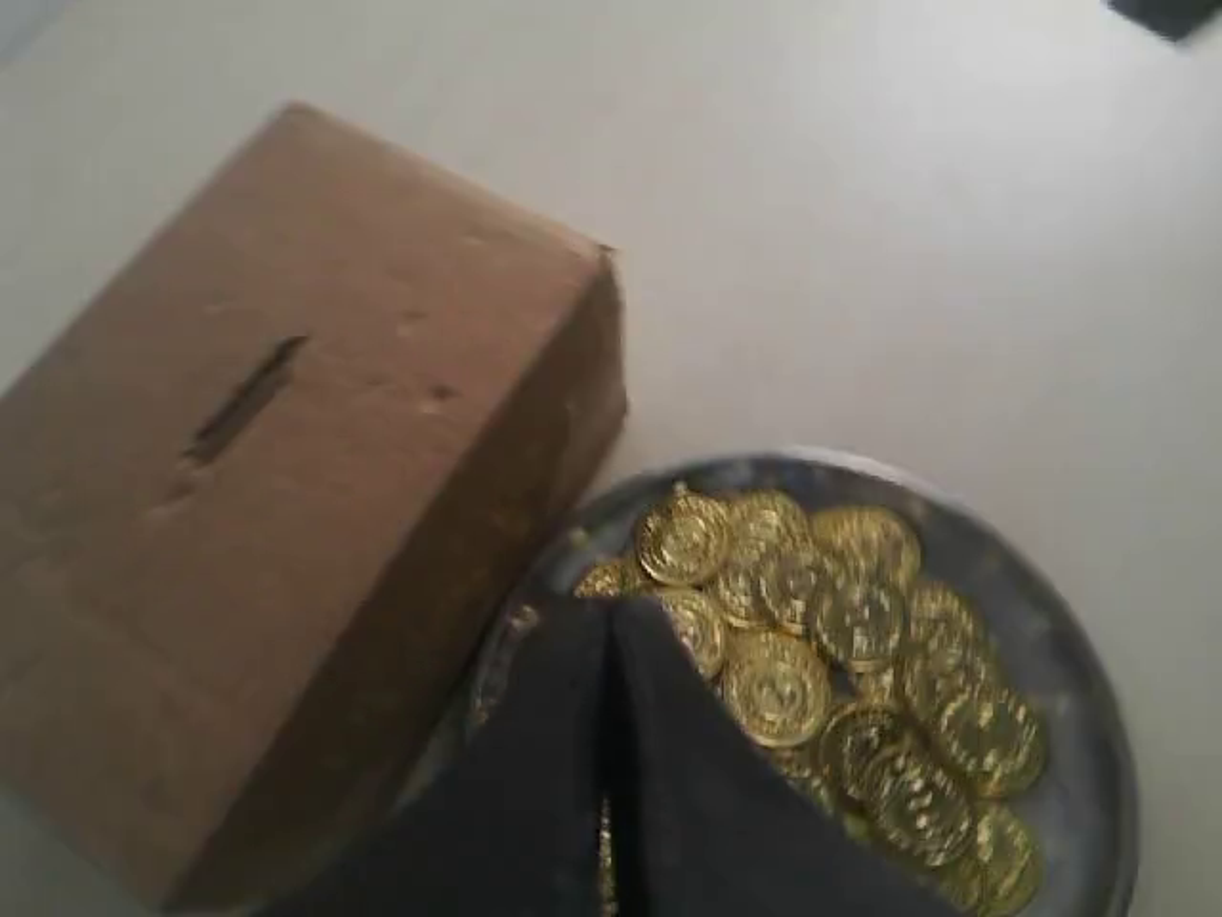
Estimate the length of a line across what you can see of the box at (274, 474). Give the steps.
Real size ≈ 19.5 cm
Opposite edges: (57, 825), (457, 179)
Size in the image = sqrt((457 - 57)^2 + (825 - 179)^2) = 760 px
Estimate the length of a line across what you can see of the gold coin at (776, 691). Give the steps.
Real size ≈ 3.4 cm
Opposite edges: (776, 635), (776, 746)
Size in the image = 746 - 635 = 111 px
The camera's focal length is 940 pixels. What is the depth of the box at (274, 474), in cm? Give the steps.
Depth = focal length * real size / size in the image = 940 * 19.5 / 760 = 24.1 cm
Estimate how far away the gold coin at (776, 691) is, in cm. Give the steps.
Depth = focal length * real size / size in the image = 940 * 3.4 / 111 = 28.8 cm
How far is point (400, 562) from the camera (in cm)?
24.2
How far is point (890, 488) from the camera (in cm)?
32.2
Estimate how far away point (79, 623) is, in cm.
23.6
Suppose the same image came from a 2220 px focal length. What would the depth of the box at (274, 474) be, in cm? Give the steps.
Depth = focal length * real size / size in the image = 2220 * 19.5 / 760 = 57.0 cm
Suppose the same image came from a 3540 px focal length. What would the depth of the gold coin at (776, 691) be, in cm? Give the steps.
Depth = focal length * real size / size in the image = 3540 * 3.4 / 111 = 108.4 cm
